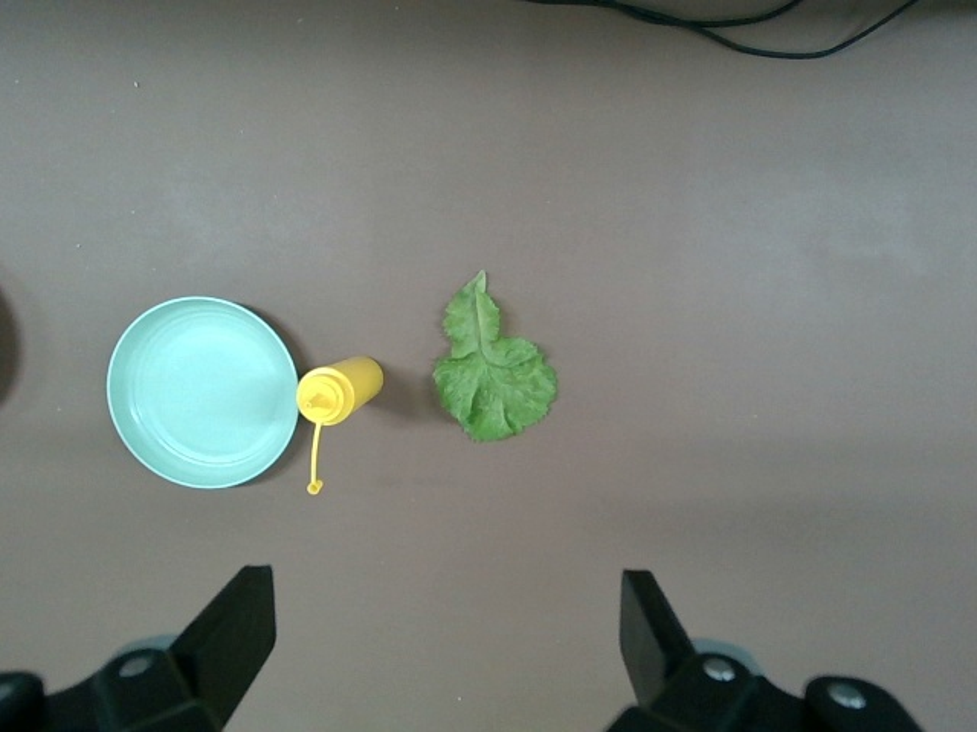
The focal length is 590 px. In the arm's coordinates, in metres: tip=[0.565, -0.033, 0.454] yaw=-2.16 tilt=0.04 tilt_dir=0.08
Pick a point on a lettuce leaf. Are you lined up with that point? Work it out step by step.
Lettuce leaf: at (496, 382)
Spot straight below the gripper: (488, 390)
Offset right in the image ≈ 0.008 m
Offset up in the image ≈ 0.009 m
Image right, in the arm's axes = (cos(yaw), sin(yaw)) = (cos(-2.16), sin(-2.16)) = (-0.556, -0.831)
Image up, in the arm's axes = (-sin(yaw), cos(yaw)) = (0.831, -0.556)
Move = offset right · image right + offset up · image up = 0.008 · (-0.556, -0.831) + 0.009 · (0.831, -0.556) = (0.003, -0.012) m
Goal = tip + move = (0.565, -0.033) + (0.003, -0.012) = (0.568, -0.045) m
Distance to move = √(0.003² + (-0.012)²) = 0.012 m
Lined up (within 0.02 m)? 0.012 < 0.02, so yes
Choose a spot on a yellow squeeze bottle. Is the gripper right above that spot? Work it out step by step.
Yellow squeeze bottle: at (330, 392)
Spot straight below the gripper: (488, 390)
Offset right in the image ≈ -0.122 m
Offset up in the image ≈ 0.017 m
Image right, in the arm's axes = (cos(yaw), sin(yaw)) = (cos(-2.16), sin(-2.16)) = (-0.556, -0.831)
Image up, in the arm's axes = (-sin(yaw), cos(yaw)) = (0.831, -0.556)
Move = offset right · image right + offset up · image up = -0.122 · (-0.556, -0.831) + 0.017 · (0.831, -0.556) = (0.082, 0.092) m
Goal = tip + move = (0.565, -0.033) + (0.082, 0.092) = (0.647, 0.059) m
Distance to move = √(0.082² + 0.092²) = 0.123 m
Lined up (within 0.02 m)? 0.123 ≥ 0.02, so no
